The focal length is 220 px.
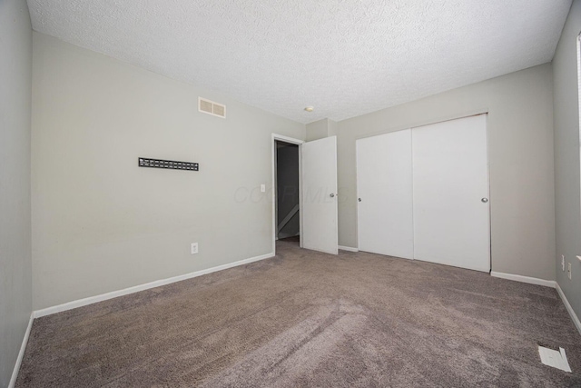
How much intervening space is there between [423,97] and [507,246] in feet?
7.26

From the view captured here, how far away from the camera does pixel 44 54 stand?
6.30 ft

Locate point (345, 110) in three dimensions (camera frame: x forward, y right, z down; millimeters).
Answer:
(3734, 918, -1395)

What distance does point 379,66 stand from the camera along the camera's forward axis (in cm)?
246

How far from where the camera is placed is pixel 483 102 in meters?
2.79

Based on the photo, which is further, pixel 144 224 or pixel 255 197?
pixel 255 197

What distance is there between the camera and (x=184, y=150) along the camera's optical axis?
2.74m

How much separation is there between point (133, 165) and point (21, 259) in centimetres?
114

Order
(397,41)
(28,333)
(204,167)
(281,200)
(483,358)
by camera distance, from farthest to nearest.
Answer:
(281,200)
(204,167)
(397,41)
(28,333)
(483,358)

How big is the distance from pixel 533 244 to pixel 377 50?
270 cm

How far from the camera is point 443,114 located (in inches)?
122

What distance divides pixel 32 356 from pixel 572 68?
4.29 metres

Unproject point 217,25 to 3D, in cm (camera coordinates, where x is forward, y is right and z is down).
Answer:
(187, -61, -140)

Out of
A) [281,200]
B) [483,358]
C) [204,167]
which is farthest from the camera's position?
[281,200]

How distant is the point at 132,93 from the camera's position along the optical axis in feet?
7.77

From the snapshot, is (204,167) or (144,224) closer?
(144,224)

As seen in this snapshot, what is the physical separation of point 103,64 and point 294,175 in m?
4.18

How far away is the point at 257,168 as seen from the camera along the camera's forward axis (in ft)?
11.7

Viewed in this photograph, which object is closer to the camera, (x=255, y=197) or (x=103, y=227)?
(x=103, y=227)

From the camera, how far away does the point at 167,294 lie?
7.45 feet

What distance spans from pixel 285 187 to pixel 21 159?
191 inches

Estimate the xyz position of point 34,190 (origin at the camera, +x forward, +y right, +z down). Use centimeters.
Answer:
(184, -210, -3)

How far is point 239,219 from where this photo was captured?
10.9 feet
